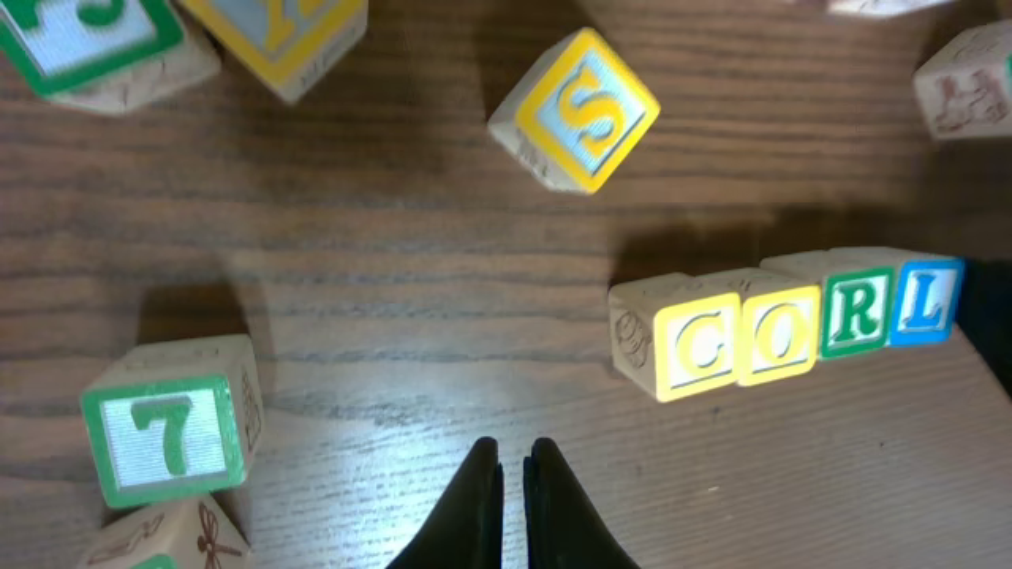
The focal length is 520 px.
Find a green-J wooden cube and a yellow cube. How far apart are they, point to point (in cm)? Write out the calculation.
Green-J wooden cube: pixel (169, 405), depth: about 11.7 cm
Yellow cube: pixel (577, 111), depth: about 12.9 cm
Difference across the image: about 11.9 cm
Depth difference = 12.9 - 11.7 = 1.2 cm
Distance = sqrt(difference across the image^2 + depth difference^2) = sqrt(11.9^2 + 1.2^2) = 12.0 cm
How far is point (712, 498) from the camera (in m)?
0.21
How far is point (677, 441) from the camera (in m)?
0.20
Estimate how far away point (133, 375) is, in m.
0.12
